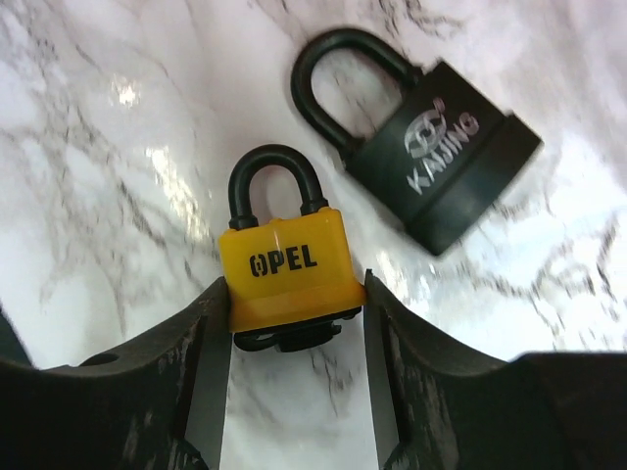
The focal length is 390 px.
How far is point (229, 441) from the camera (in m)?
0.162
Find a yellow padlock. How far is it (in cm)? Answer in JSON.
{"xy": [284, 268], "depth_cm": 13.0}
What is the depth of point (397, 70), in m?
0.139
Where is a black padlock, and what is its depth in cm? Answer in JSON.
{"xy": [442, 176], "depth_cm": 13.0}
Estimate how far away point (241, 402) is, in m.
0.161
